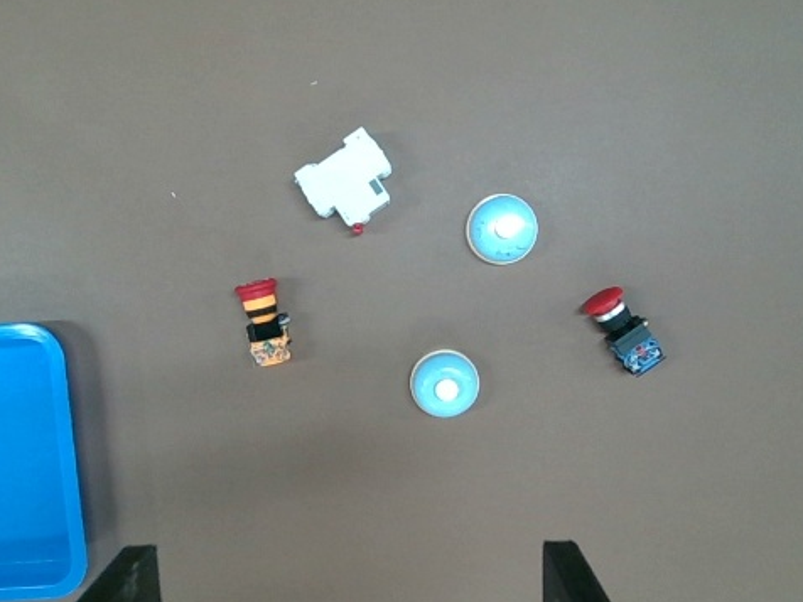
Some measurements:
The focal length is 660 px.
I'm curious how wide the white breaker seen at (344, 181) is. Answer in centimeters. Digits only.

7.7

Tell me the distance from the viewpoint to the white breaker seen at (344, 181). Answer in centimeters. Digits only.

57.2

